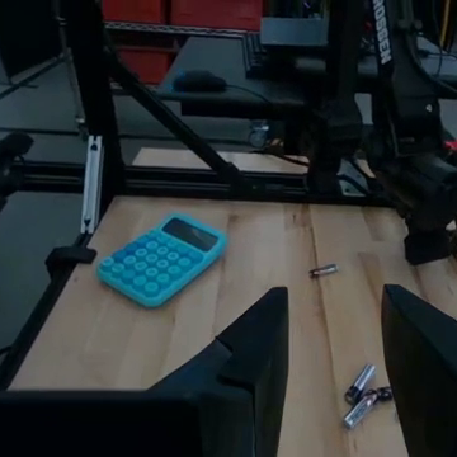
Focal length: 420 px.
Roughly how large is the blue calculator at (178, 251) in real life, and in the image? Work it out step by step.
Physical size ≈ 15.5 cm
Opposite edges: (120, 290), (212, 229)
Size in the image = √((212 - 120)² + (290 - 229)²) = 110 px
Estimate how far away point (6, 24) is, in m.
3.428
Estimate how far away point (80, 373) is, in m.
0.430
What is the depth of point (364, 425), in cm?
40.9
